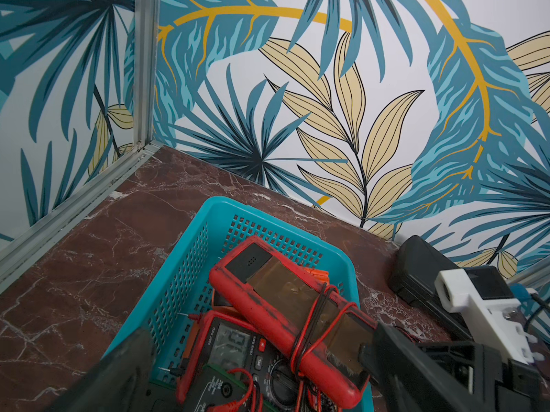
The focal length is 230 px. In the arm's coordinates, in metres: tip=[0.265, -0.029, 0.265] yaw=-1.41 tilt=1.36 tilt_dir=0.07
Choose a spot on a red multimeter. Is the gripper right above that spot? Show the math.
Red multimeter: pixel (290, 306)
Where the gripper would land: below the picture
Gap right in the picture ~ 0.081 m
Gap up in the picture ~ 0.084 m
Picture right, in the arm's axes = (cos(yaw), sin(yaw)) = (cos(-1.41), sin(-1.41)) = (0.160, -0.987)
Picture up, in the arm's axes = (-sin(yaw), cos(yaw)) = (0.987, 0.160)
Move = gap right * picture right + gap up * picture up = 0.081 * (0.160, -0.987) + 0.084 * (0.987, 0.160) = (0.096, -0.067) m
New position = tip + move = (0.265, -0.029) + (0.096, -0.067) = (0.361, -0.096) m
Length of the move = sqrt(0.096**2 + (-0.067)**2) = 0.117 m
Lined up (within 0.02 m)? 0.117 >= 0.02, so no
